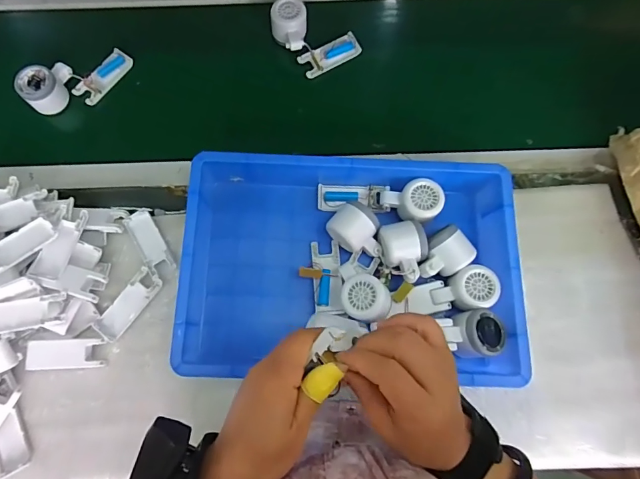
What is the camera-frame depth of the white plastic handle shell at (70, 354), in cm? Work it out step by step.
Edges: (25, 364), (105, 361)
Actual size across the view ≈ 10.8 cm
Apparent size = √((105 - 25)² + (364 - 361)²) = 80 px
Focal length ≈ 410 px
Depth = focal length × actual size / apparent size = 410 × 10.8 / 80 = 55.4 cm
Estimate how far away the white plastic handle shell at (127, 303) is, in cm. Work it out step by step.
Edges: (157, 272), (101, 336)
Actual size across the view ≈ 11.8 cm
Apparent size = √((157 - 101)² + (336 - 272)²) = 85 px
Depth = focal length × actual size / apparent size = 410 × 11.8 / 85 = 56.9 cm
